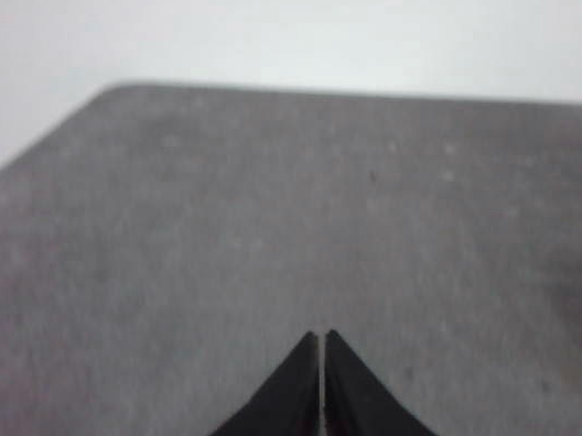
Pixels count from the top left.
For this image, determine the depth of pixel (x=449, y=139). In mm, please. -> 560 millimetres from the camera.
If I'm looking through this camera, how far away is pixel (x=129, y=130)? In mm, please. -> Approximately 556 millimetres.
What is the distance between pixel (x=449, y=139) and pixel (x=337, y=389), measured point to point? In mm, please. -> 512 millimetres
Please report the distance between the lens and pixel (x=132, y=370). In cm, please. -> Its depth is about 27.0 centimetres.
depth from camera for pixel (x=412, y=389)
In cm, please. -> About 26.0 centimetres.
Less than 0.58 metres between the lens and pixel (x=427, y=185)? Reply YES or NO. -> YES
